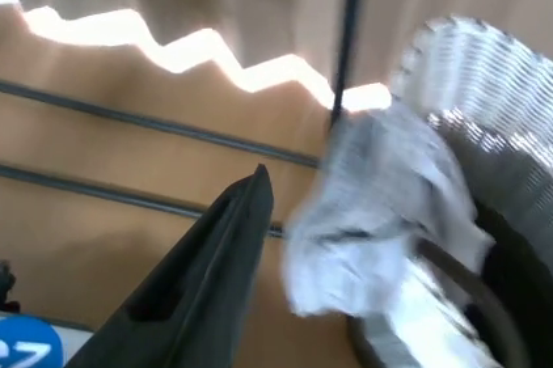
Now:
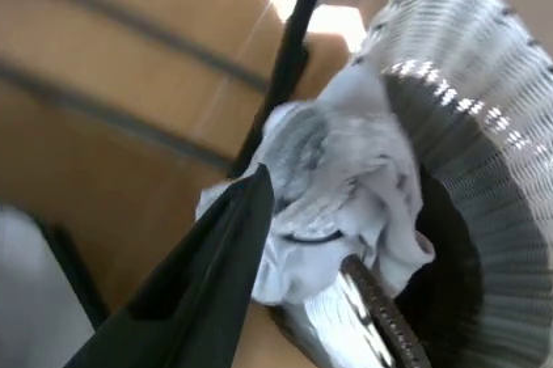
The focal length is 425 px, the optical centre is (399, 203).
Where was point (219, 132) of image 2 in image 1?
[289, 211]
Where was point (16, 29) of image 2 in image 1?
[128, 163]
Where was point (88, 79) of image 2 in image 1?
[182, 189]
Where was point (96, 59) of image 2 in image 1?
[186, 172]
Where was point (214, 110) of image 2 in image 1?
[282, 194]
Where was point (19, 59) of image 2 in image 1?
[132, 185]
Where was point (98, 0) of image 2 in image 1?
[183, 128]
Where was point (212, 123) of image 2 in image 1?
[282, 205]
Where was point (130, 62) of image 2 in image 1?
[211, 169]
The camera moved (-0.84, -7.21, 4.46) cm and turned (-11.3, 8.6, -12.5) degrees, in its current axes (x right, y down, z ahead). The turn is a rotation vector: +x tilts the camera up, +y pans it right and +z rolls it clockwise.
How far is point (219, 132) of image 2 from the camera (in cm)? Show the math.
Same point in image 1: (289, 211)
Lens distortion: small
Without the rotation = (289, 211) rotated by (11.3, -8.6, 12.5) degrees = (225, 92)
Disparity in y = 92 - 132 = -40 px
Pixels from centre = 92 - 203 = -111 px
Depth = (focal length × move down - pixels from centre × move ahead) / disparity = (425 × (-7.21) - (-111) × 4.46) / (-40) = (-3064.25 - (-495.06)) / (-40) = -2569.19 / (-40) = 64.2 cm
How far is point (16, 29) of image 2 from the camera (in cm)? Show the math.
Same point in image 1: (128, 163)
Lens distortion: too large to triangulate
Depth ≈ 52.8 cm
